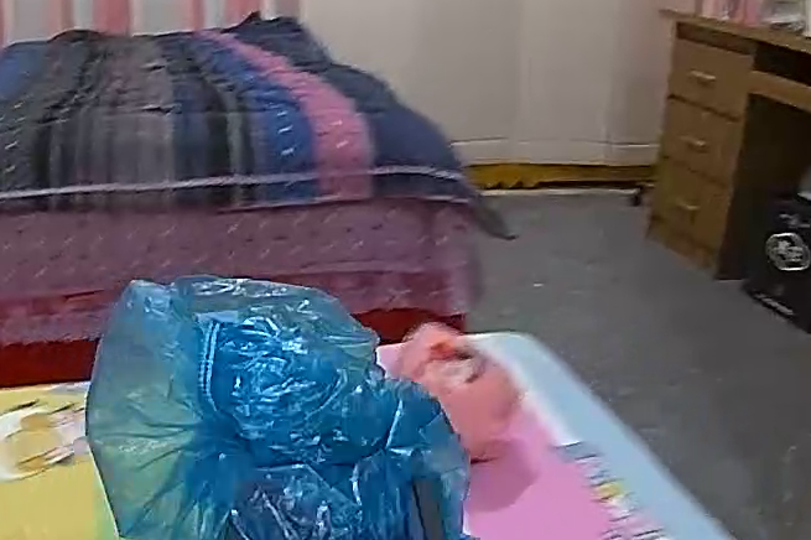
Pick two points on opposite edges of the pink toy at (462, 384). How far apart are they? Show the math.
Actual size ≈ 8.3 cm
Endpoints: (416, 331), (505, 434)
Apparent size = √((505 - 416)² + (434 - 331)²) = 136 px
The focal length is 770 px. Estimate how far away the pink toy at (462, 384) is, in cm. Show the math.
Distance from the camera = focal length × actual size / apparent size = 770 × 8.3 / 136 = 47.0 cm
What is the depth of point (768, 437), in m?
1.319
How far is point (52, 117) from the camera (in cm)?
120.8
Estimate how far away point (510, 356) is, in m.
0.593
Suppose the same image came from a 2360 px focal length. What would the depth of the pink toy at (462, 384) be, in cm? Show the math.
Distance from the camera = focal length × actual size / apparent size = 2360 × 8.3 / 136 = 144.0 cm
